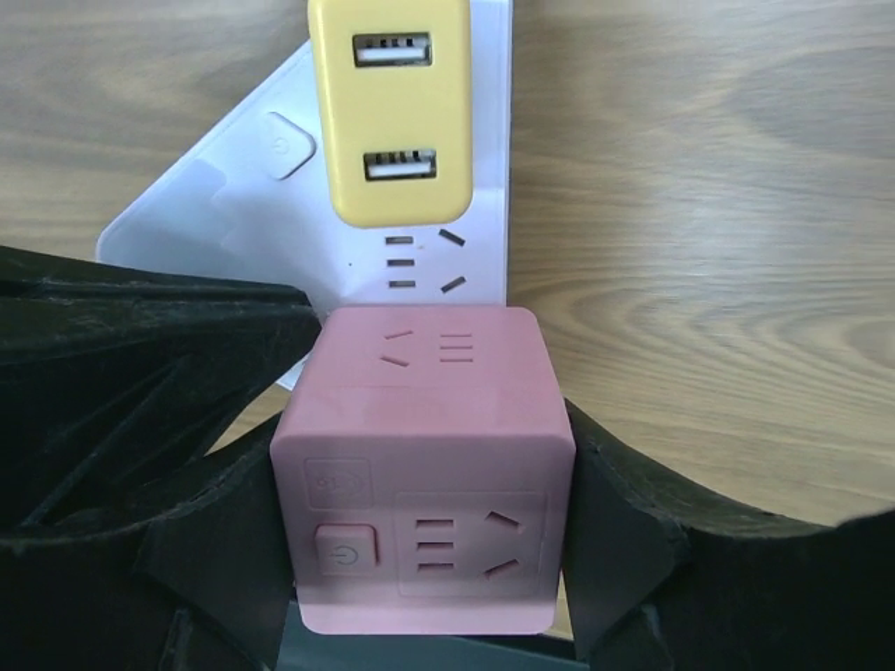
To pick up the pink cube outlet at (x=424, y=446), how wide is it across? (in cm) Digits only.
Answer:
5.7
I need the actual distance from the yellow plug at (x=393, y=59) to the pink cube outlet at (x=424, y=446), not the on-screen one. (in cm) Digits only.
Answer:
7.2
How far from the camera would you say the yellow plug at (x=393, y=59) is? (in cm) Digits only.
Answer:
10.0
